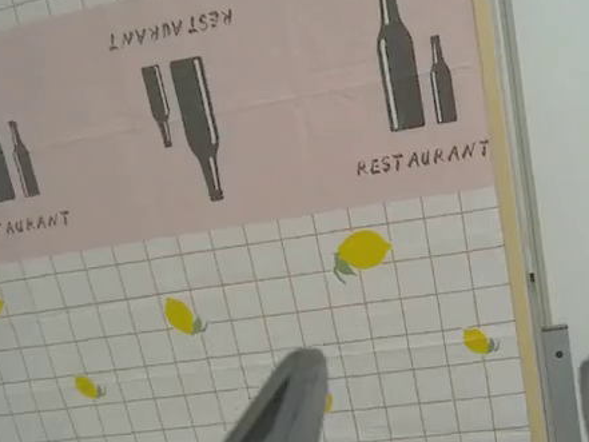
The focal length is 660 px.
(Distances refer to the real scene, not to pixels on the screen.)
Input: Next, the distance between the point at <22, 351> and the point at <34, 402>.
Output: around 8.2 cm
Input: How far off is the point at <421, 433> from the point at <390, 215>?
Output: around 30.3 cm
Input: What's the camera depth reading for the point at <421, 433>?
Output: around 87.4 cm
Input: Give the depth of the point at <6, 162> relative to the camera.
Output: around 103.2 cm
